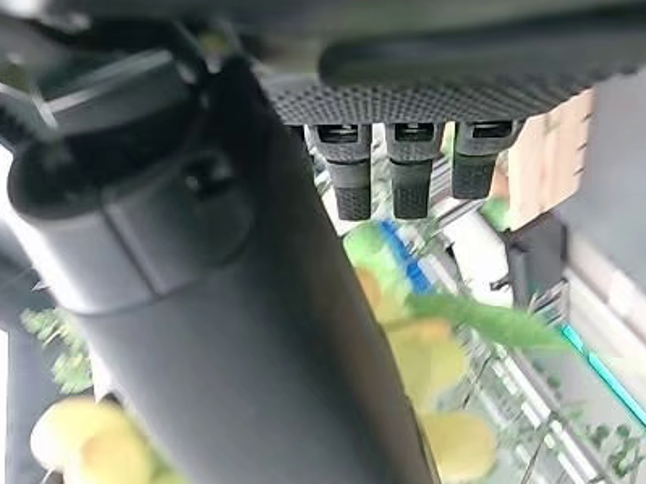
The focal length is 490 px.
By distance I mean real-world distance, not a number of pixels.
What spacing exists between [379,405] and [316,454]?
0.012m

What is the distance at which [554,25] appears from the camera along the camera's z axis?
5.1cm

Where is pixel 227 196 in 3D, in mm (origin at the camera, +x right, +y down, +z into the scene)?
(-10, -5, 53)

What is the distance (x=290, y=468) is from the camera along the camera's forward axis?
0.067 metres

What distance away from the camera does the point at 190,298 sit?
5.4 centimetres

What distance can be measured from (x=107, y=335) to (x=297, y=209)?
2.7 centimetres

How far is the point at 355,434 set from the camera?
0.069 m

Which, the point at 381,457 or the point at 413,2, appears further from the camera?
the point at 381,457

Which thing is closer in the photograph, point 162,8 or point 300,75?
point 162,8

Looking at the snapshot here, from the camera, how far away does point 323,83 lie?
74 millimetres

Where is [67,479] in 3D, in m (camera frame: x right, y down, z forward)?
(-0.078, 0.073, 0.148)

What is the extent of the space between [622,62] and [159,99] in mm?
53

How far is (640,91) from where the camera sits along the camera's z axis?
608mm

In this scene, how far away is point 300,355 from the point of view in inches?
2.42

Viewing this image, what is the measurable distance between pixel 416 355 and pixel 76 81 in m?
0.131

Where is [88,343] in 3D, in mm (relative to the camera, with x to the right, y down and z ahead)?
(-30, 13, 62)

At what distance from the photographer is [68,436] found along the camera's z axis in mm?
148

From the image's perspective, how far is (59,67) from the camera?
0.172 feet

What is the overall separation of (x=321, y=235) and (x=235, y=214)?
0.57 inches

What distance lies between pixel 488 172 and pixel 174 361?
129mm
